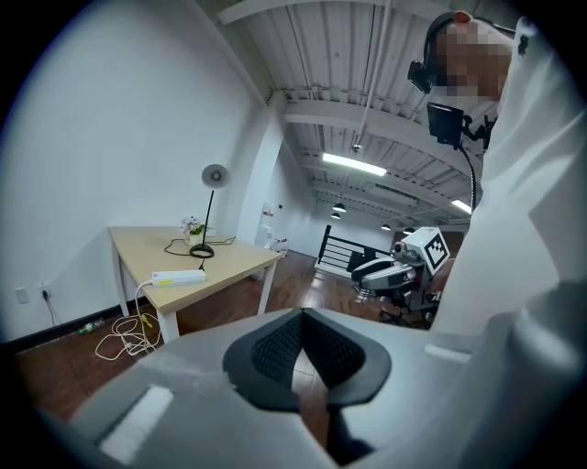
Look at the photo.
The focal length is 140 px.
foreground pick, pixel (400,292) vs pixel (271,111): pixel (400,292)
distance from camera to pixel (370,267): 27.2 centimeters
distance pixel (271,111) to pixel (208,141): 94.9 centimeters
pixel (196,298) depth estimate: 38.9 centimeters
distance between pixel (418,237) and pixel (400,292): 12.3 centimeters
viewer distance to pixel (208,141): 103.2 centimeters
